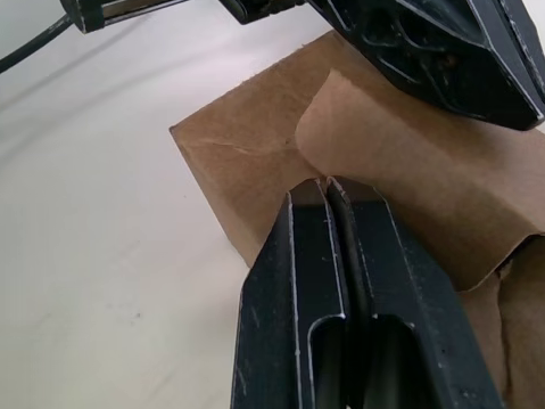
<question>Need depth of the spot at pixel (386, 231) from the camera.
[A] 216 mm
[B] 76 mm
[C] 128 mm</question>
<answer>[B]</answer>
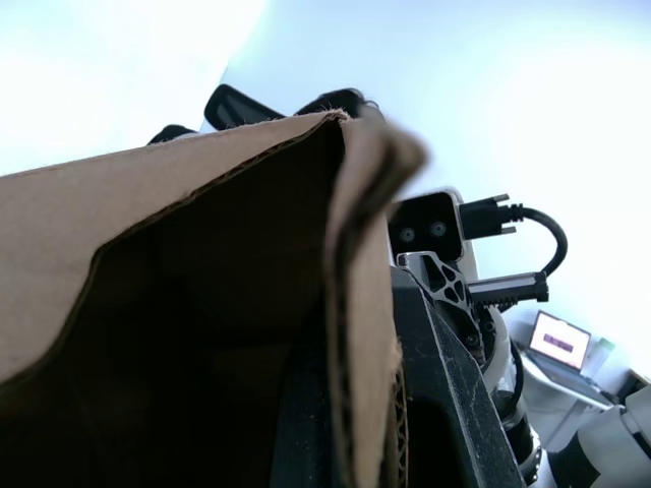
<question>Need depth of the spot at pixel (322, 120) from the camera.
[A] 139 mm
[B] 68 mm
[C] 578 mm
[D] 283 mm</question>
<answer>[B]</answer>
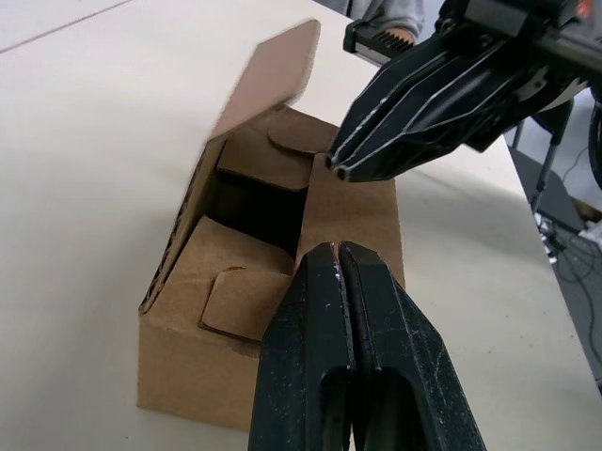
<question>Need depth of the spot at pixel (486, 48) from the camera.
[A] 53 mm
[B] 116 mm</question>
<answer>[B]</answer>
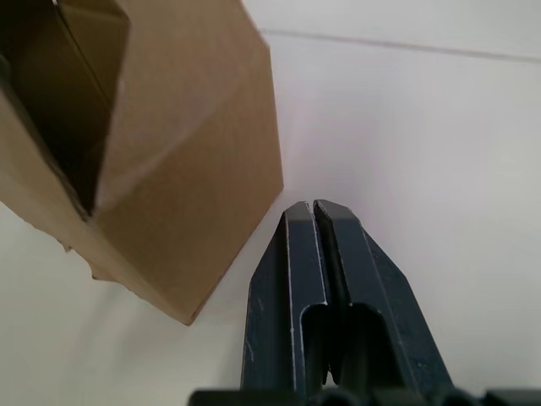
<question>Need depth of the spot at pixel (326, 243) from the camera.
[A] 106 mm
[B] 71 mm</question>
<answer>[B]</answer>
